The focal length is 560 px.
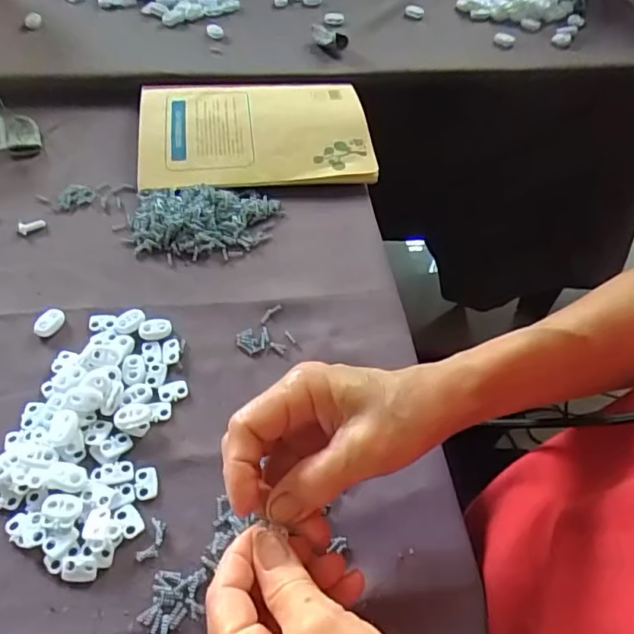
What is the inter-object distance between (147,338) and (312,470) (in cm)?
18.5

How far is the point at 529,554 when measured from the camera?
313mm

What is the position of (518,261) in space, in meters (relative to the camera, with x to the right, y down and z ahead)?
(0.275, -0.077, 0.772)

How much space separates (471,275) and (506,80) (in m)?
0.27

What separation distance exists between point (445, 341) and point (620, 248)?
0.37 metres

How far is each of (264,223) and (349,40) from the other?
275 mm

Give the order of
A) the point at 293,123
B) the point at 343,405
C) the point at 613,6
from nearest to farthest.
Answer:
the point at 343,405, the point at 293,123, the point at 613,6

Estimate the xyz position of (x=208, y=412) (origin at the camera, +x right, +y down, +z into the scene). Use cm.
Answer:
(-7.1, 6.2, 36.5)

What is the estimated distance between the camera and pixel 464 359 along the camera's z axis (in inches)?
11.74

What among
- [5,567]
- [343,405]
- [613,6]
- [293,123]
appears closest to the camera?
[343,405]

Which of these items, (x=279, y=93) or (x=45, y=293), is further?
(x=279, y=93)

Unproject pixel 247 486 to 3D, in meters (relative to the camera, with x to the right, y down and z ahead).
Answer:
(-0.032, 0.077, 0.258)

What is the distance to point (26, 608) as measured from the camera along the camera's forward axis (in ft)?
0.96

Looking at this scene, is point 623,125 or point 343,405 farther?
point 623,125

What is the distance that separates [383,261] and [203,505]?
22.8 centimetres

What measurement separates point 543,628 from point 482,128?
502 mm

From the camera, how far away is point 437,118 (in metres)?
0.61

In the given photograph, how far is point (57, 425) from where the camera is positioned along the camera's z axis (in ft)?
1.13

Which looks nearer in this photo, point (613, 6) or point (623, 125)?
point (623, 125)

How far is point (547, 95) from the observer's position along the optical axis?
614 mm

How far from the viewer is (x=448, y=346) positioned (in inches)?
42.89

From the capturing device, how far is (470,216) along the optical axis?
702 millimetres

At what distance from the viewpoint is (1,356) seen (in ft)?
1.24
